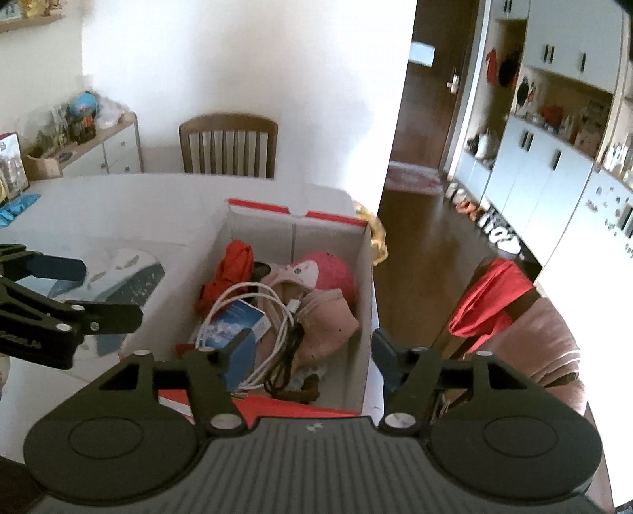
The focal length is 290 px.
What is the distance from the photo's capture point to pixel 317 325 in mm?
317

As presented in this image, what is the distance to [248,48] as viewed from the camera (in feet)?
3.459

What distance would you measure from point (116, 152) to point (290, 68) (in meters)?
0.947

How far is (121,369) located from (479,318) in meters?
0.536

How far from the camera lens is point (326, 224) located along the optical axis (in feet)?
1.441

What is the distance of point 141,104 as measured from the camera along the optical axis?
1.175 meters

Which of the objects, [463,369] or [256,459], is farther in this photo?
[463,369]

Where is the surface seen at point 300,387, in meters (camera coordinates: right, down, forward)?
(-0.021, 0.122, 0.298)

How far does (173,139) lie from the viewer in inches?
52.74

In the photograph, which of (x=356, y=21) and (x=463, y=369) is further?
(x=356, y=21)

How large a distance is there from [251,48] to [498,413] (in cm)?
151.4

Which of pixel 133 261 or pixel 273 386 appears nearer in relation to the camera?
pixel 273 386

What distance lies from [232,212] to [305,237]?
0.121 m

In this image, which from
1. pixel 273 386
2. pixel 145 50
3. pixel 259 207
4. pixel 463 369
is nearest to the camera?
pixel 463 369

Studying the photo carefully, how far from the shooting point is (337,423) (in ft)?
0.190

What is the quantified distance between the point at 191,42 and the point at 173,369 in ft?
5.152

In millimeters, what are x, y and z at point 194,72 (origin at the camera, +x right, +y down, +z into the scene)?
(-615, -984, 1104)

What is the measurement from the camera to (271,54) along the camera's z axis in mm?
1083

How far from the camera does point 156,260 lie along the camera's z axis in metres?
0.468

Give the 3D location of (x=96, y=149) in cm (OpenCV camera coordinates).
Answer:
(-101.6, -56.3, 96.8)

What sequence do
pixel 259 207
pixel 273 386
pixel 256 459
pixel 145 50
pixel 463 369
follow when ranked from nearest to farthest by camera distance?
pixel 256 459
pixel 463 369
pixel 273 386
pixel 259 207
pixel 145 50

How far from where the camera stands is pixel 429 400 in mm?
64

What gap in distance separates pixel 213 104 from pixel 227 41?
1.116ft
